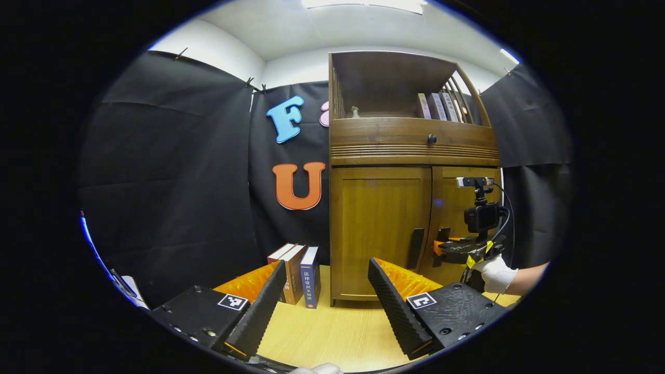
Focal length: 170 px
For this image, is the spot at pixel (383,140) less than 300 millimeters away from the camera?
no
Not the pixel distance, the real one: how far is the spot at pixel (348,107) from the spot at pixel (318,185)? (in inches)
19.8
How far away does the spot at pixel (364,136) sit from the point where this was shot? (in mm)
406
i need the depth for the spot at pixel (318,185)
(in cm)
88.3
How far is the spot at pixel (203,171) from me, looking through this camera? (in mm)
635
